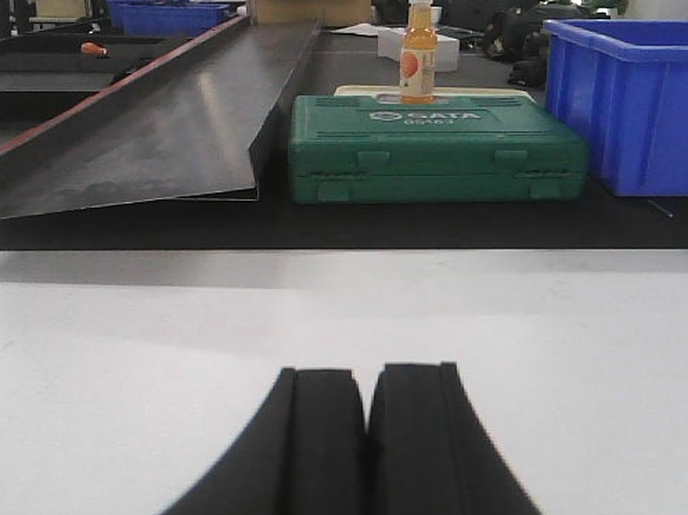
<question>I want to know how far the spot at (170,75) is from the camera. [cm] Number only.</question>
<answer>145.9</answer>
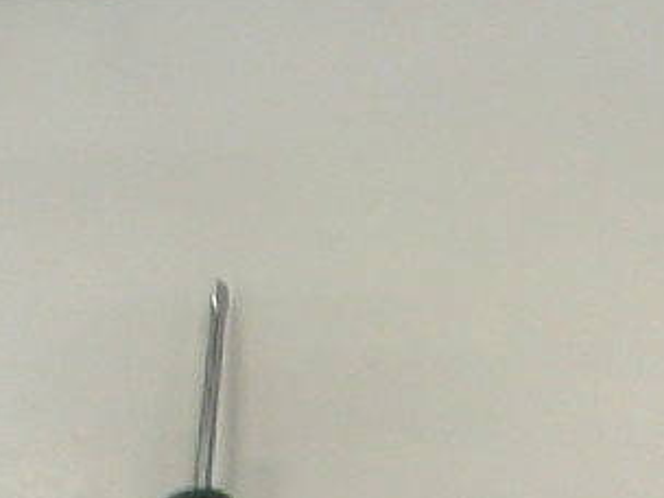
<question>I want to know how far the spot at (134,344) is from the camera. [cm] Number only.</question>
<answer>41.8</answer>
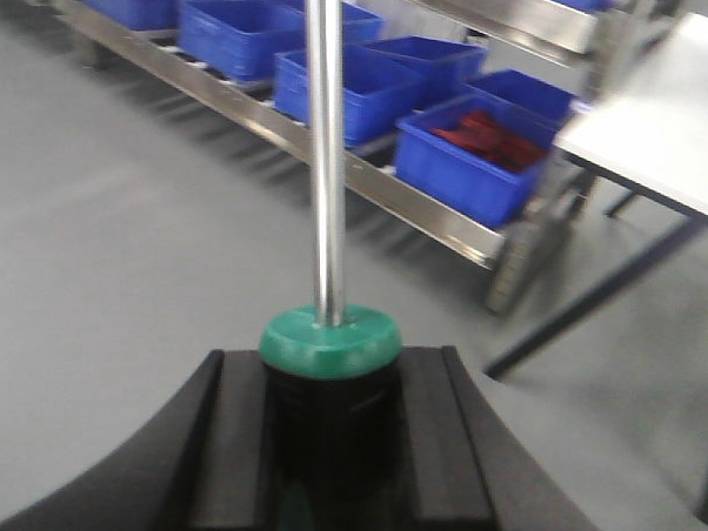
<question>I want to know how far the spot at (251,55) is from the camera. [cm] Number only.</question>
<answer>177.6</answer>
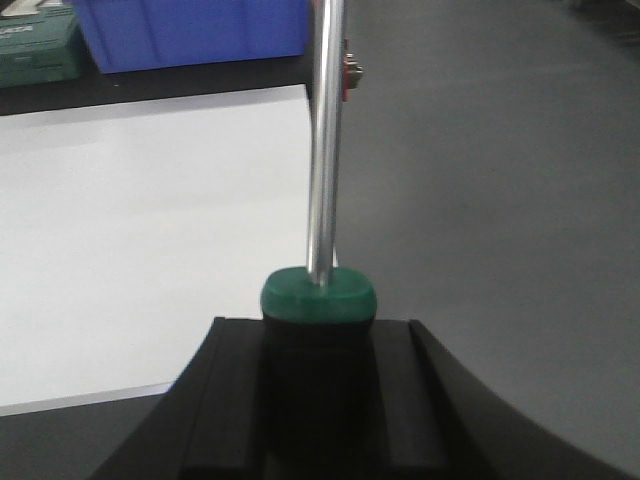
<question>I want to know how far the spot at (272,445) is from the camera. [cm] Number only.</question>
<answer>9.8</answer>
